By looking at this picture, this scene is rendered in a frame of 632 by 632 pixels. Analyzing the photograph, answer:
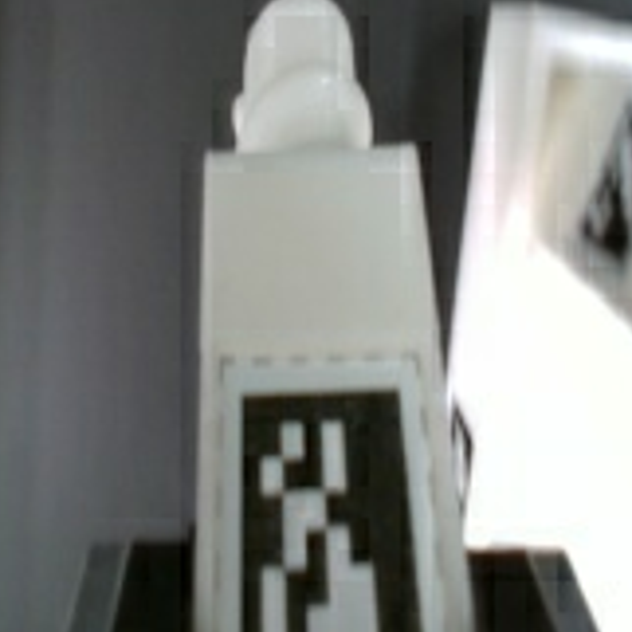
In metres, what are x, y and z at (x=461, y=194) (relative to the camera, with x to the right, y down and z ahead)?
(0.046, -0.022, 0.199)

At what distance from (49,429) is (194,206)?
6.5 centimetres

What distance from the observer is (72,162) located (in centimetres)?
19.1

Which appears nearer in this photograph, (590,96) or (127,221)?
(590,96)

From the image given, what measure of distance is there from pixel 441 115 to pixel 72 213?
0.118 meters

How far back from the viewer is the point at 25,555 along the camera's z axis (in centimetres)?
21.0

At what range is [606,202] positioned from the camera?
0.157 m

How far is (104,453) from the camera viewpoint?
0.676ft

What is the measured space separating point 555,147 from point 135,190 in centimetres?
12.6

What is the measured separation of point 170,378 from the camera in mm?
203

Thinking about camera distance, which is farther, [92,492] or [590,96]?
[92,492]

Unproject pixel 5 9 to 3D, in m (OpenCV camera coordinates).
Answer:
(-0.095, -0.052, 0.183)

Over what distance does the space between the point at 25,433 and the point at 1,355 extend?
0.017m

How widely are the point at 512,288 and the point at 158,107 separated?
11.6 centimetres

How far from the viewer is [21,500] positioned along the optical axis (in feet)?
0.681

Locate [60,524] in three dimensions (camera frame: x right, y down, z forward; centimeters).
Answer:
(-8.7, 4.0, 20.9)

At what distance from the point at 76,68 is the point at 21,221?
1.32 inches

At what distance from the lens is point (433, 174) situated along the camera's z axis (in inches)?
7.77

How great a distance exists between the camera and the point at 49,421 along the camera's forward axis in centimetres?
20.4

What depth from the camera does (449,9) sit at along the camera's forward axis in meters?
0.190
